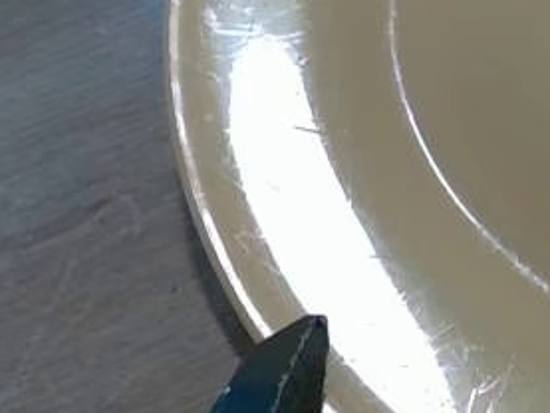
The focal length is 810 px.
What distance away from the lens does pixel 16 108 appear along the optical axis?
0.512ft

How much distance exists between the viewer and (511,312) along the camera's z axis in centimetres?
10.7

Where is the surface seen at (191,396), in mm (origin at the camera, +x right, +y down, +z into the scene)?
(-12, 28, 123)

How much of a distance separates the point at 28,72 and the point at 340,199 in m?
0.07

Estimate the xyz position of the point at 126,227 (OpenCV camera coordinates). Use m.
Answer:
(-0.024, 0.004, 0.138)

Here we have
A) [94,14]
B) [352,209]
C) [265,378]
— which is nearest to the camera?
[265,378]

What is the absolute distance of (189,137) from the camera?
0.396 feet

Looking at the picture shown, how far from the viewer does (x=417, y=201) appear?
116 mm

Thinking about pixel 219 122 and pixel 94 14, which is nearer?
pixel 219 122

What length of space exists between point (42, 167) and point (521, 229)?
82 mm

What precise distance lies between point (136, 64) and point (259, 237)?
0.187ft

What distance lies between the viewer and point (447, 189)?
11.8 cm

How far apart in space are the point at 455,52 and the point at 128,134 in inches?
2.33

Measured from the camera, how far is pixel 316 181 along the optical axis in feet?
0.38

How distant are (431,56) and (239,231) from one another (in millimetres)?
41

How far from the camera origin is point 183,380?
124 millimetres

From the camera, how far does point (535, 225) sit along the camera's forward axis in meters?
0.11

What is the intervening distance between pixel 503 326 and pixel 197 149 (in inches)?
1.97

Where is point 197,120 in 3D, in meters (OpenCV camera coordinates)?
(-0.011, -0.012, 0.122)

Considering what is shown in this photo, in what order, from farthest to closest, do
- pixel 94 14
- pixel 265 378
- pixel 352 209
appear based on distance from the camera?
pixel 94 14 → pixel 352 209 → pixel 265 378

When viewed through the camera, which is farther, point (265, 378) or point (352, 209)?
point (352, 209)

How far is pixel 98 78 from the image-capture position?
6.14 inches
